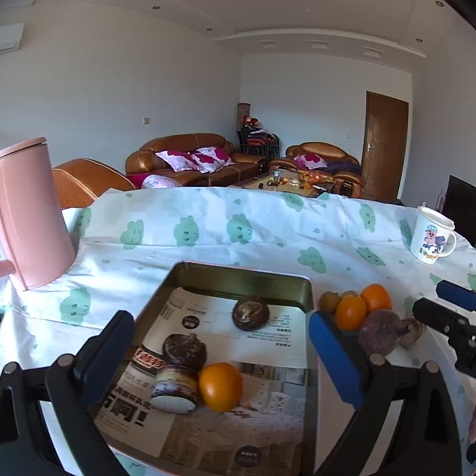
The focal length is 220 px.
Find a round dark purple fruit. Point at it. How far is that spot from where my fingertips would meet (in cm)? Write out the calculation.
Where the fingertips would meet: pixel (220, 308), depth ~ 13.1 cm
Round dark purple fruit: pixel (250, 314), depth ~ 21.2 cm
Forward = object depth - fingertip depth = 21.2 - 13.1 = 8.1 cm
Right of the fingertips ~ 2.9 cm
Down from the fingertips ~ 2.8 cm
Straight-line distance = sqrt(forward**2 + right**2 + down**2) = sqrt(8.1**2 + 2.9**2 + 2.8**2) = 9.0 cm
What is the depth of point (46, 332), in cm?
18.9
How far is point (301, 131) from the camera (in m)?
3.75
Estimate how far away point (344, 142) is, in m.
3.43
